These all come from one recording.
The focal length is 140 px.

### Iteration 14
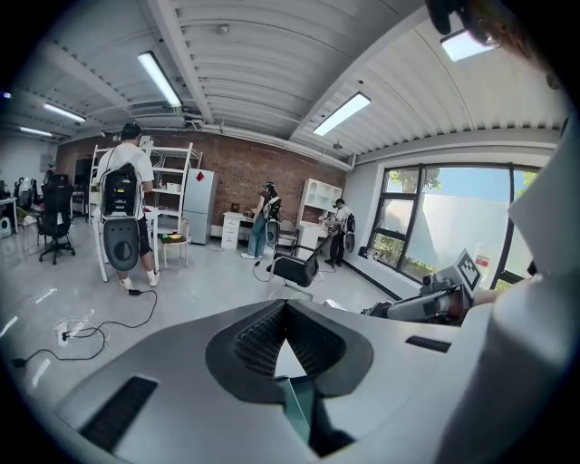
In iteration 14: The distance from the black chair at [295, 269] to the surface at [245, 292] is 78 centimeters.
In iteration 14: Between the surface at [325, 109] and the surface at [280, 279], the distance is 288 centimeters.

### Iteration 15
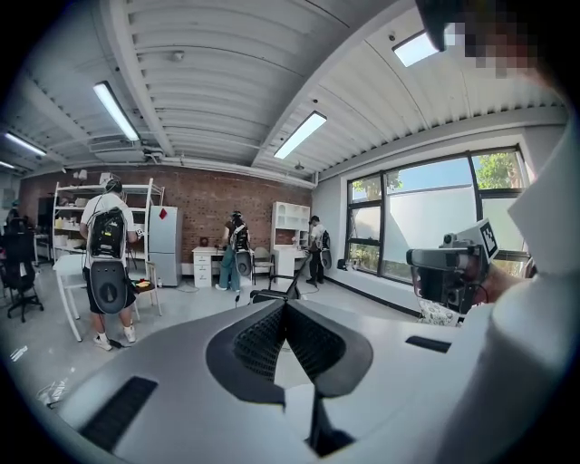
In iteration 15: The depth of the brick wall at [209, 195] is 280 centimeters.
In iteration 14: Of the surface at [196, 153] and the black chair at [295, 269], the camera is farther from the surface at [196, 153].
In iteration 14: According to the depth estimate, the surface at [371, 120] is 170 centimeters from the camera.
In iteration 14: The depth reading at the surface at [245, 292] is 158 centimeters.
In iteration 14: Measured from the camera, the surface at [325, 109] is 177 centimeters away.
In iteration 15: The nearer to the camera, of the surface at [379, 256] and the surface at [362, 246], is the surface at [379, 256].
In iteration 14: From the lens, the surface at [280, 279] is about 204 centimeters away.
